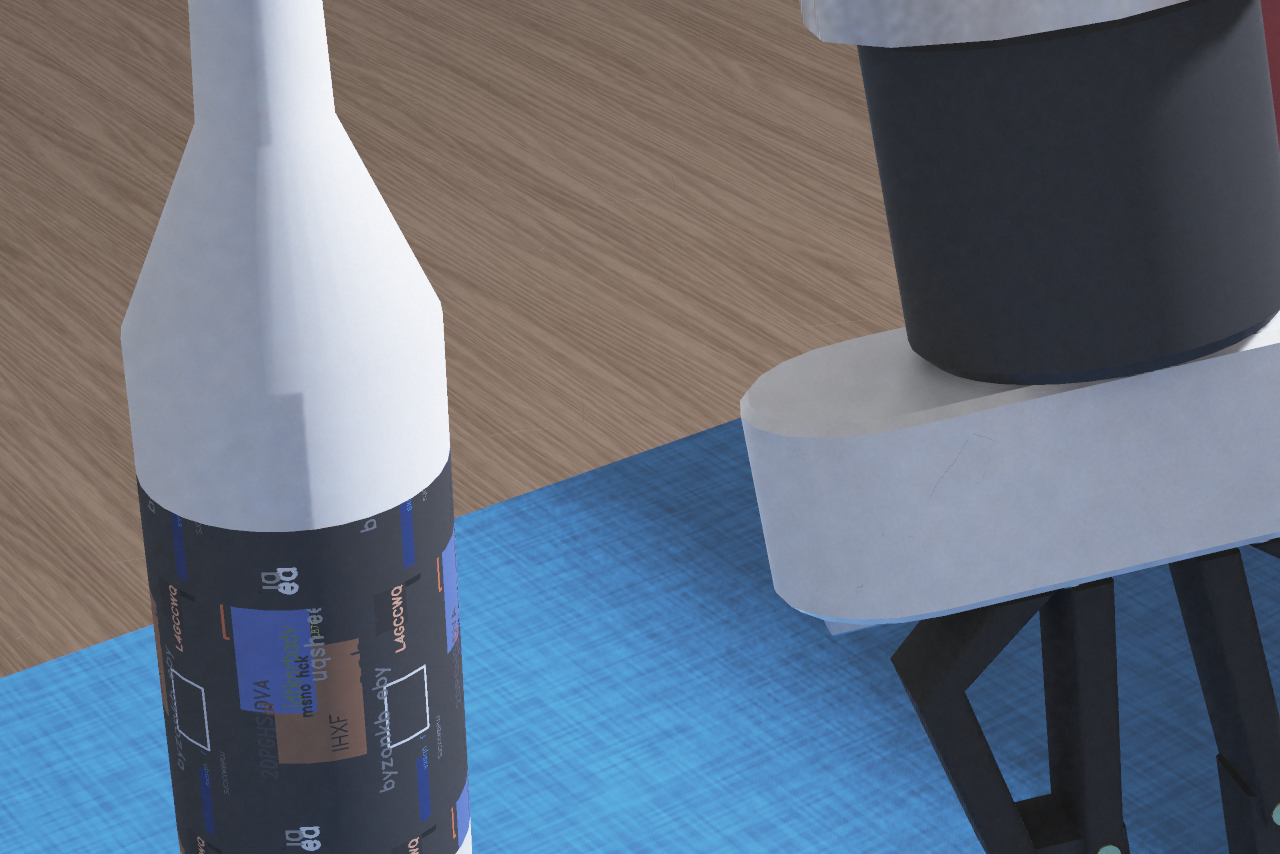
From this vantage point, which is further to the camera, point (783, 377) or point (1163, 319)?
point (783, 377)

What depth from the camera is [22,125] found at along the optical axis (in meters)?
3.044

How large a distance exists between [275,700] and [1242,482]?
0.276 meters

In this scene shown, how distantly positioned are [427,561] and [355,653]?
2.8 cm

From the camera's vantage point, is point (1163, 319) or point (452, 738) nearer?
point (1163, 319)

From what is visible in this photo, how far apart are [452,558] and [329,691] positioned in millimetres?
46

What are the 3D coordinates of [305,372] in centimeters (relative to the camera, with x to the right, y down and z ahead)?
(-7.5, -1.2, 62.2)

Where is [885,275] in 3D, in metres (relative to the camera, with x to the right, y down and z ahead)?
(0.237, -0.146, 2.664)

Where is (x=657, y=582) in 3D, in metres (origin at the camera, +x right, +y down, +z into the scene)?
(0.006, 0.051, 0.905)

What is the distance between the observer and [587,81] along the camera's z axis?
123.47 inches

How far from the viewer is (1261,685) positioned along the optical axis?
0.494 m

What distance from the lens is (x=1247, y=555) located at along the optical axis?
2.999ft

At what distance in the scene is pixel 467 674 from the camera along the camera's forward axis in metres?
0.858

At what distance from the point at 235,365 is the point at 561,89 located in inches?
99.23

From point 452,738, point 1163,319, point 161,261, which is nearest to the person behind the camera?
point 1163,319

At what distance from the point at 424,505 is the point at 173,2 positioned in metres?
2.841

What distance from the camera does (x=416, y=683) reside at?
674 mm

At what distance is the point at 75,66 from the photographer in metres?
3.205

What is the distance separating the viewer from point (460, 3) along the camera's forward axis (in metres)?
3.377

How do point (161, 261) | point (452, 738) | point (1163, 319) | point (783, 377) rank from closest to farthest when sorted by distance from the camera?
point (1163, 319), point (783, 377), point (161, 261), point (452, 738)

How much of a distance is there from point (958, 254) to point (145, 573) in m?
1.798

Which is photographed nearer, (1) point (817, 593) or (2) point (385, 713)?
(1) point (817, 593)

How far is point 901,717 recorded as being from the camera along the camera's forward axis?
32.81 inches
